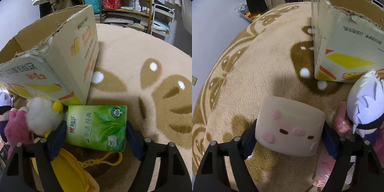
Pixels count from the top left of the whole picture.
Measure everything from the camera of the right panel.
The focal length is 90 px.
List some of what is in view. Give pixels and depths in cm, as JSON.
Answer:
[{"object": "open cardboard box", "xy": [350, 49], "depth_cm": 5.2}, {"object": "pink wrapped pack", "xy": [326, 168], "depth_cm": 8.2}, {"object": "white-haired doll", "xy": [366, 103], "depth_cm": 6.2}]

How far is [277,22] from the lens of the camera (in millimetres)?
189

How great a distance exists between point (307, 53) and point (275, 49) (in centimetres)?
6.3

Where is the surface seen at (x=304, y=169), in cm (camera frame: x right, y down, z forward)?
(2.5, 11.2, 10.4)

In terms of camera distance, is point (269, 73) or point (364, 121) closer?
point (364, 121)

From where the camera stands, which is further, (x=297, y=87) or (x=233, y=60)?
(x=233, y=60)

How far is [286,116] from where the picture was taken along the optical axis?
0.259ft

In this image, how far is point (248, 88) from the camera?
15.0cm

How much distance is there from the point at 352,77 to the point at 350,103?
4.2 cm

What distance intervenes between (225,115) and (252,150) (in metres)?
0.111

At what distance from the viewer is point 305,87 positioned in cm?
13.6

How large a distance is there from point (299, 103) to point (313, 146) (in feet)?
0.146

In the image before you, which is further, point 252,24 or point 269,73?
point 252,24

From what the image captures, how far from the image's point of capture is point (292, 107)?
8.1 centimetres

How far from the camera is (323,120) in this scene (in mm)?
86

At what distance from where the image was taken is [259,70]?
0.509ft

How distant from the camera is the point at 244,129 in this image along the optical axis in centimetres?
13.3

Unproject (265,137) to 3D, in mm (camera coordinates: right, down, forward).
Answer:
(-20, 38, 75)
